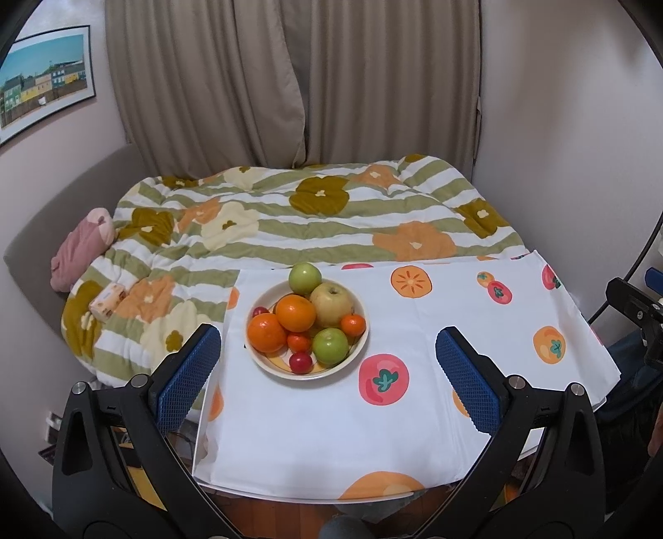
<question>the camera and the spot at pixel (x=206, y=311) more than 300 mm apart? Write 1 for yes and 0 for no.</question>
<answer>1</answer>
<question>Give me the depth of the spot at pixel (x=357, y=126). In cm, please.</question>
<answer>around 128.8 cm</answer>
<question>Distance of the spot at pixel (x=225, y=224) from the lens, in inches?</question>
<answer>around 38.2 in</answer>
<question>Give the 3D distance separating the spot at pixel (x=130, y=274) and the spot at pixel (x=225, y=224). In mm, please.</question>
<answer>around 444 mm</answer>
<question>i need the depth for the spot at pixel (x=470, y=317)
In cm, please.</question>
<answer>around 39.8 cm</answer>
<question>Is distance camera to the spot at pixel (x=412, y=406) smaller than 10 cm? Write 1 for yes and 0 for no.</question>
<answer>0</answer>
